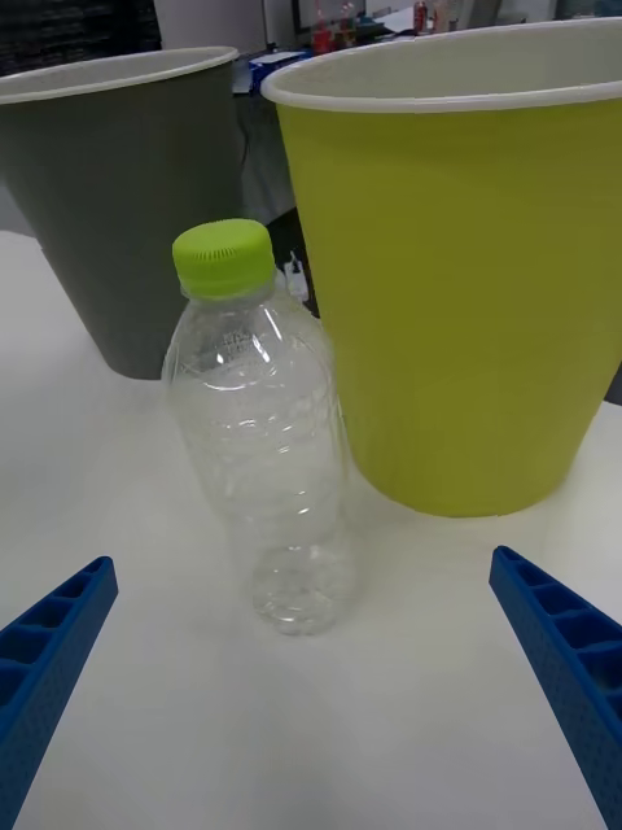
The plastic bottle: how wide (cm)? Digits only.
6
How far from the camera would you say the green bin is (cm)? Digits only.
20
What's the length of the vector from the green bin near (465, 297) to the plastic bottle near (267, 441) (cm)? Digits only.
10
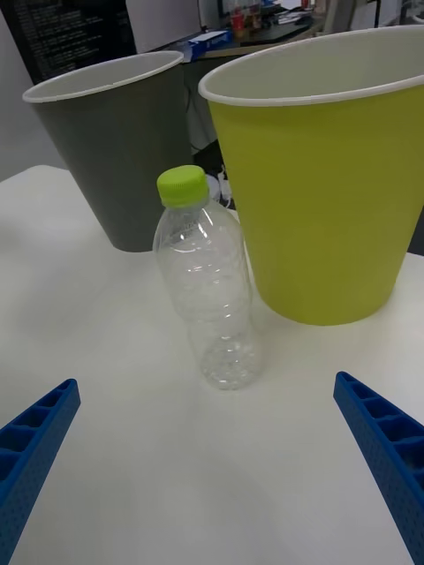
The cap: how wide (cm)? Digits only.
3
How far from the camera would you say the cap is (cm)? Digits only.
21
